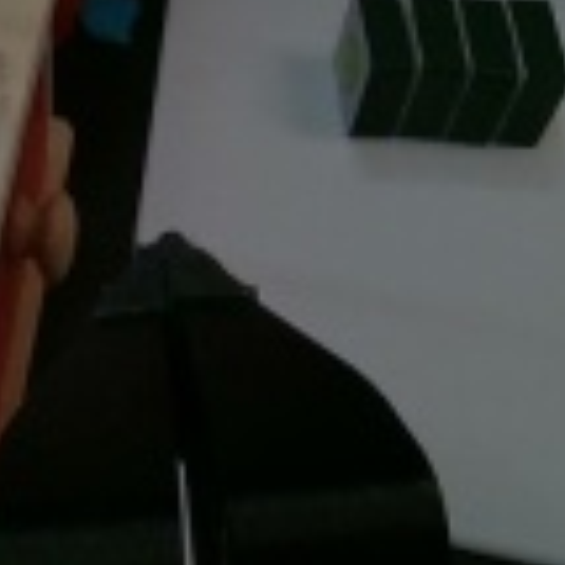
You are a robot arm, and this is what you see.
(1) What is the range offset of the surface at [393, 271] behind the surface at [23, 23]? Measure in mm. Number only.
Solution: 123
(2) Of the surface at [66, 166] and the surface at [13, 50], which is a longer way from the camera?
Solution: surface at [66, 166]
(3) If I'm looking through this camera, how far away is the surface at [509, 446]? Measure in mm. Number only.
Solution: 342
